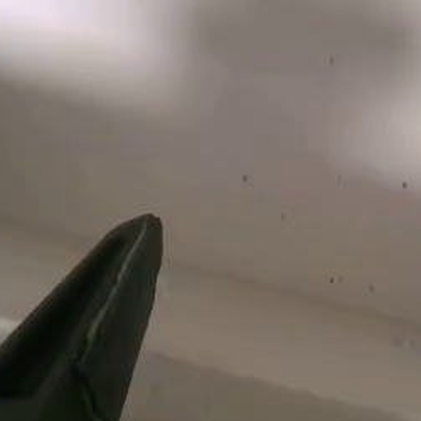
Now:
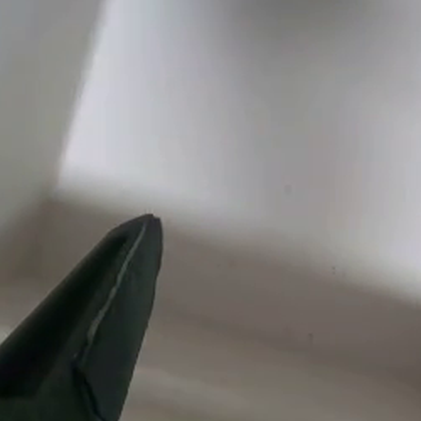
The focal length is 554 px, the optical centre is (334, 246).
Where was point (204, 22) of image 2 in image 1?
[150, 13]
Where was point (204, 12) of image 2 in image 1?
out of view
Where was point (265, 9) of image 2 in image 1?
out of view
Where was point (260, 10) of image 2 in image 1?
out of view
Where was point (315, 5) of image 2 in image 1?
out of view
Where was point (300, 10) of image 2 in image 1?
out of view
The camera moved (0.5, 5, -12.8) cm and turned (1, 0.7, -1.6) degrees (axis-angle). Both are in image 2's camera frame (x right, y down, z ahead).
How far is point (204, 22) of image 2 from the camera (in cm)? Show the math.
Same point in image 1: (150, 13)
Lens distortion: small
Without the rotation = (150, 13) rotated by (-1, -0.7, 1.6) degrees = (150, 18)
Shift in x = 150 - 204 = -54 px
Pixels from centre = 150 - 334 = -184 px
Depth = (focal length * move right - pixels from centre * move ahead) / shift = (554 * 0.5 - (-184) * (-12.8)) / (-54) = (277 - 2355.2) / (-54) = -2078.2 / (-54) = 38.5 cm
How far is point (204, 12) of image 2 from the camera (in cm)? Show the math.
Same point in image 1: out of view, so can't triangulate
Estimated depth ≈ 38.8 cm
